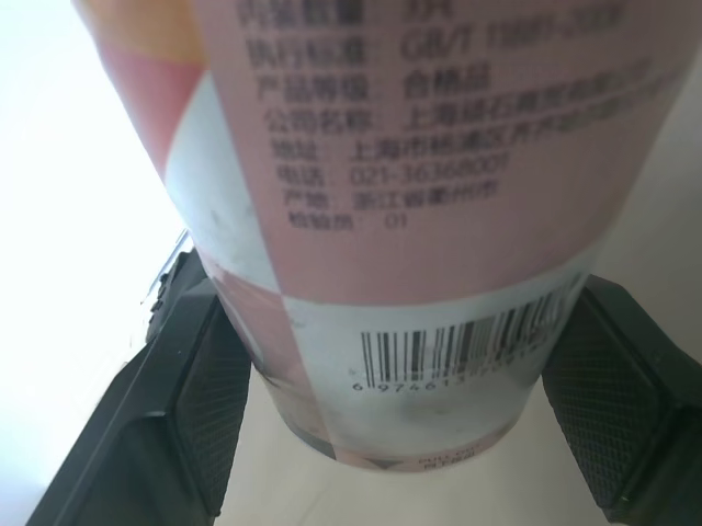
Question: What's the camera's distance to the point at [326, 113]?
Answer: Roughly 41 millimeters

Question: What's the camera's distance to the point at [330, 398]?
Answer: Roughly 63 millimeters

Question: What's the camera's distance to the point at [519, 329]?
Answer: Roughly 56 millimeters

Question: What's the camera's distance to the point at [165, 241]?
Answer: Roughly 532 millimeters

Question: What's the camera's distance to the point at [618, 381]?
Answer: Roughly 61 millimeters

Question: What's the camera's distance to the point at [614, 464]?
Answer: Roughly 62 millimeters

